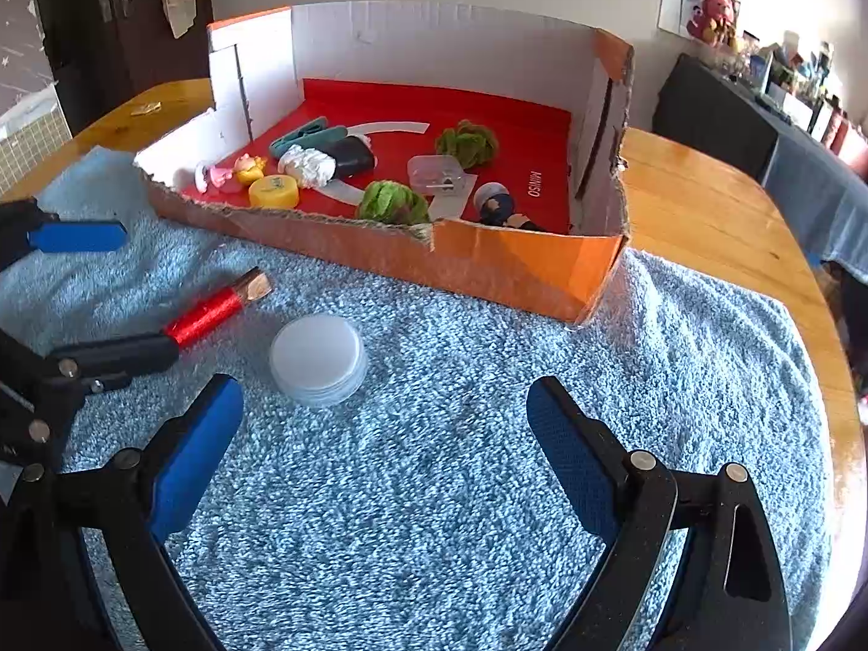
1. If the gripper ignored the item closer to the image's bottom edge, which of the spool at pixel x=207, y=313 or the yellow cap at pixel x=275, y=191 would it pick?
the yellow cap
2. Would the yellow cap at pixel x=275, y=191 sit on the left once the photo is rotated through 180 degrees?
no
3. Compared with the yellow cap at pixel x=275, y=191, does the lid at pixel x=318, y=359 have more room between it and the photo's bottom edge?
no
